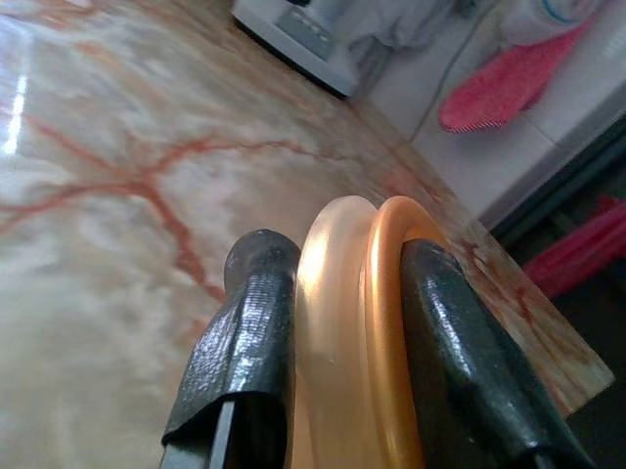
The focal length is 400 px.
What's the distance between point (437,303) and point (221,343)? Use centimeters. Reply in plain English.
It's about 3.6 cm.
How much more distant from the viewpoint is point (178,30) than point (221,343)? Use centimeters. Reply in plain English.
Roughly 32.9 cm farther from the camera.
What depth does the camera see point (540,330) at? Use centimeters. Reply in plain English.
That's 45.4 cm.
Point (437,303) vs point (131,84): is the first one nearer the camera?
Yes
